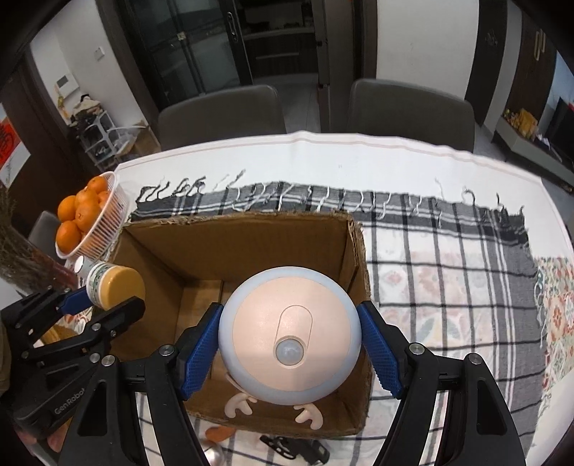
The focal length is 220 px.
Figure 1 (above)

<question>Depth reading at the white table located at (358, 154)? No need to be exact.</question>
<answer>41 cm</answer>
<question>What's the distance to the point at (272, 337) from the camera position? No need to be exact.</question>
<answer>9 cm</answer>
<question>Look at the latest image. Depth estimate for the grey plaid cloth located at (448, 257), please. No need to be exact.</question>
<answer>28 cm</answer>
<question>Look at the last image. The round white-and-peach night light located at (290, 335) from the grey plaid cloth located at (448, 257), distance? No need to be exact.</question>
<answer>31 cm</answer>
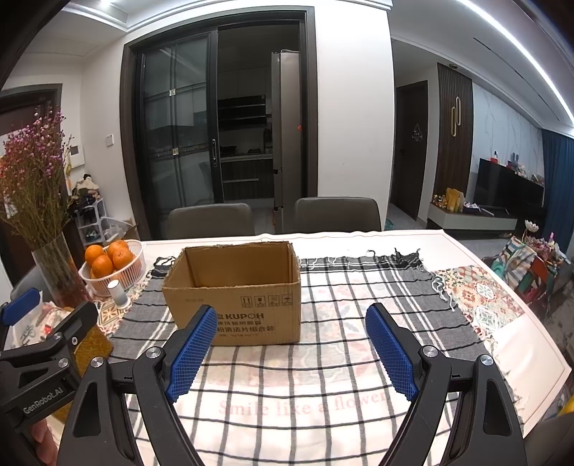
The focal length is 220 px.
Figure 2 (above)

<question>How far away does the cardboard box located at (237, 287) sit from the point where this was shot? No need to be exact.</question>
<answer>32 cm</answer>
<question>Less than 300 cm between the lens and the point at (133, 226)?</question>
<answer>yes</answer>
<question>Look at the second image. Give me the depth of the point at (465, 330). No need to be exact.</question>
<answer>37 cm</answer>
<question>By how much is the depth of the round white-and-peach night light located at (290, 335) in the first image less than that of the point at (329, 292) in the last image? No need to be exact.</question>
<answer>45 cm</answer>
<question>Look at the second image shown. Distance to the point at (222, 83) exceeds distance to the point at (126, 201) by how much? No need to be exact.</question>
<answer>124 cm</answer>
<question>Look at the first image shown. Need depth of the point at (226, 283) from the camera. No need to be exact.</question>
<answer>29 cm</answer>
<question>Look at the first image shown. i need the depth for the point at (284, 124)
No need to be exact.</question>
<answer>46 cm</answer>
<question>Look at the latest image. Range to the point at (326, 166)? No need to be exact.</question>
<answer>151 cm</answer>
